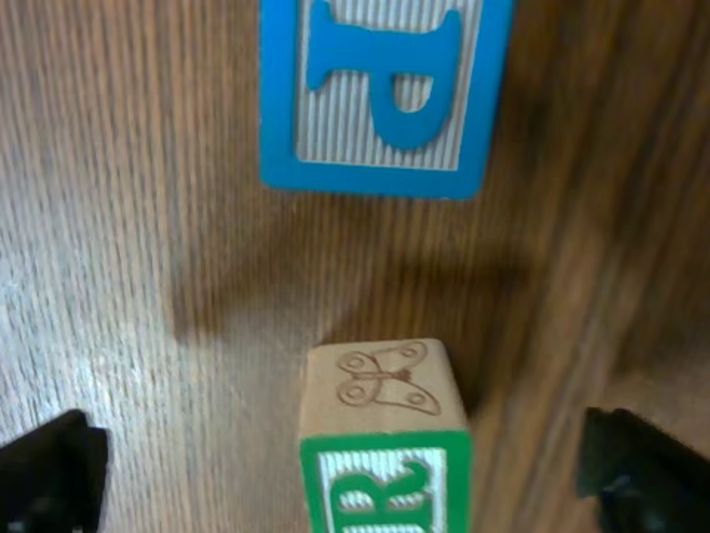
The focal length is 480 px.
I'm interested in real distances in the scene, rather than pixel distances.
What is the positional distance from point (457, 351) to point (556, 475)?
0.158ft

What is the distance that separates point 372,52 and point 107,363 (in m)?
0.10

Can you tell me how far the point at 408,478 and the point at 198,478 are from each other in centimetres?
6.9

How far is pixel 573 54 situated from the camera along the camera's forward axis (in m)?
0.09

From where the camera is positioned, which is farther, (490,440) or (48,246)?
(490,440)

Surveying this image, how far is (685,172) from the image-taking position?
0.10 metres

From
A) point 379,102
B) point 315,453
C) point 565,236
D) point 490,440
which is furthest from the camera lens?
point 490,440

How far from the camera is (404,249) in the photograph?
0.342ft

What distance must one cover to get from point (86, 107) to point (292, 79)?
2.13 inches

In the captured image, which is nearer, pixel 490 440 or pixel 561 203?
pixel 561 203

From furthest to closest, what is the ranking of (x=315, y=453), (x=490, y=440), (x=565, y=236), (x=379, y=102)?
1. (x=490, y=440)
2. (x=565, y=236)
3. (x=315, y=453)
4. (x=379, y=102)

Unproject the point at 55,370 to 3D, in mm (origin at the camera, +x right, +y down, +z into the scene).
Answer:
(-74, 26, 113)

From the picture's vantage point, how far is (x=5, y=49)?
0.283 ft

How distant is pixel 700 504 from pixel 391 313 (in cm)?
6.1

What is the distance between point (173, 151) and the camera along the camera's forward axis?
0.311ft

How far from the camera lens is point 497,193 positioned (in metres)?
0.10

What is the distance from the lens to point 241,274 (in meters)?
0.10

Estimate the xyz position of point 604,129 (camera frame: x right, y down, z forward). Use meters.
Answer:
(0.048, -0.027, 0.097)

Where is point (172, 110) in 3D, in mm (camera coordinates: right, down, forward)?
(-36, -31, 92)

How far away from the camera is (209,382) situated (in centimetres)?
11.6

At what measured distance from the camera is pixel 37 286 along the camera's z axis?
0.10 m

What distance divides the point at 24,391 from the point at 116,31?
0.09 metres
